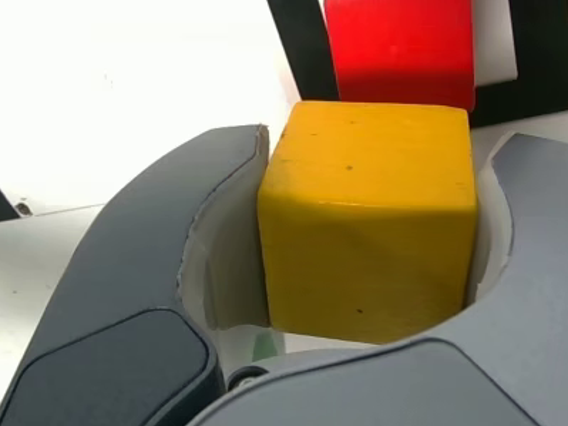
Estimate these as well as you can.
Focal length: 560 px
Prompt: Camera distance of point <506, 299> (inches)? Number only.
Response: 2.7

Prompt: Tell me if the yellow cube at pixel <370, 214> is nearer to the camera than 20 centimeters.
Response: yes

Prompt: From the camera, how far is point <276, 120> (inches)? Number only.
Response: 9.0

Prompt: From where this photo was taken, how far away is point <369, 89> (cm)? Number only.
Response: 16.9

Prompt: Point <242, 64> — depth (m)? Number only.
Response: 0.215

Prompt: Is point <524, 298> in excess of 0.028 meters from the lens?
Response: yes

